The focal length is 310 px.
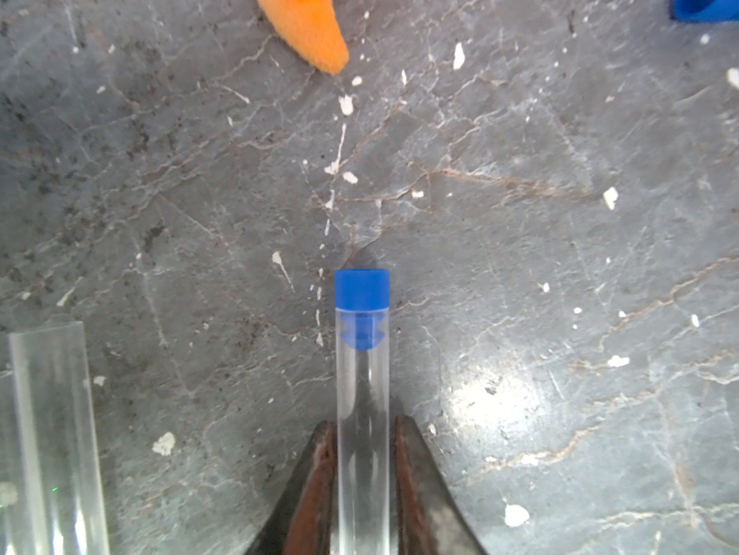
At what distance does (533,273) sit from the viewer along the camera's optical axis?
0.097 meters

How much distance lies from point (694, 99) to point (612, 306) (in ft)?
0.211

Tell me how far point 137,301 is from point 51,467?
56 millimetres

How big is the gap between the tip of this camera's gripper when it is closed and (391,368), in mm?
22

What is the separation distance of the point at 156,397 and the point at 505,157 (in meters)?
0.130

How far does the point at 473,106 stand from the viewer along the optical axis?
0.093 metres

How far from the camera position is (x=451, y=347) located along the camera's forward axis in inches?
3.87

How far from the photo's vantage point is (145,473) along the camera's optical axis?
100 mm

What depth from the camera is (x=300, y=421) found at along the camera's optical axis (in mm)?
99

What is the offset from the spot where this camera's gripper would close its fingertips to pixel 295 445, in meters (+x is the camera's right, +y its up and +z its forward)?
(-0.022, -0.003, 0.002)

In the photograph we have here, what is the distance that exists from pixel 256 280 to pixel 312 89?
5.7 centimetres

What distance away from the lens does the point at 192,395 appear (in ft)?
0.322

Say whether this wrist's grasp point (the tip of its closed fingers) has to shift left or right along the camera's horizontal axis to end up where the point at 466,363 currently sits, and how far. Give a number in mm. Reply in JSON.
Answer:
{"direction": "right", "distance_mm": 32}

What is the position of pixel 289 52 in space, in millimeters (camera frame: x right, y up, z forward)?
(-24, 64, 91)

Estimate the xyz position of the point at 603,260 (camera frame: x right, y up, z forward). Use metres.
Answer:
(0.073, 0.005, 0.098)

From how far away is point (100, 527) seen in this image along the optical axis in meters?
0.100

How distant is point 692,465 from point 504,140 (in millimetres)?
113

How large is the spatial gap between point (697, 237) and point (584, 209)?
0.119ft

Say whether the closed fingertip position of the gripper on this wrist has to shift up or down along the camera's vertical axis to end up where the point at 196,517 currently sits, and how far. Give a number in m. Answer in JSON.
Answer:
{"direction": "down", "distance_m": 0.025}

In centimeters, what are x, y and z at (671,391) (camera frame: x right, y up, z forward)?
(9.5, -3.4, 10.1)

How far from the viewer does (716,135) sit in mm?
95

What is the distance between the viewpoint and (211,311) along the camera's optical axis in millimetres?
96
